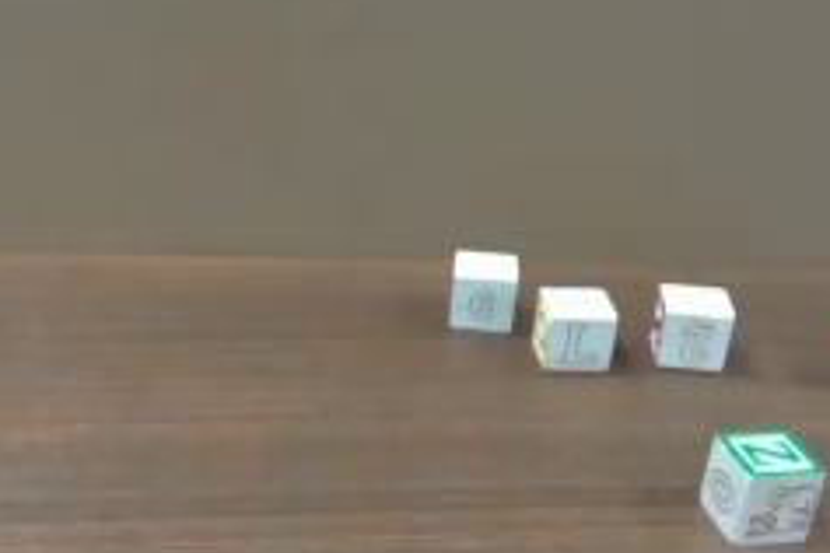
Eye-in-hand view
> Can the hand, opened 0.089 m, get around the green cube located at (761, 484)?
yes
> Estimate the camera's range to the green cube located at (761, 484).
39.9 cm
